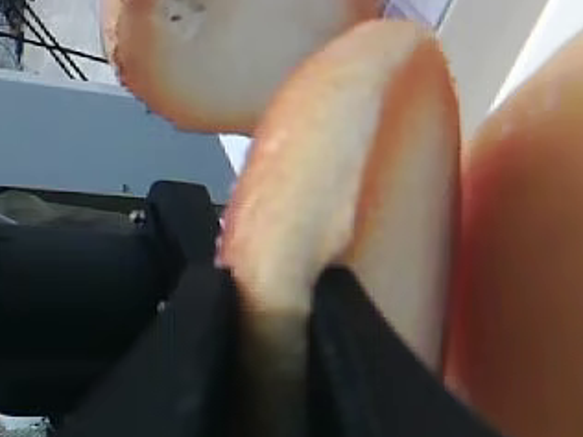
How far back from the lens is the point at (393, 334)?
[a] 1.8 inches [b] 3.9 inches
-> b
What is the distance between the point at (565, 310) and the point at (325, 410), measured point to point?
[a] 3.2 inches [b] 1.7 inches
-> a
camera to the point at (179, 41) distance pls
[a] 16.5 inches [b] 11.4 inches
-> b
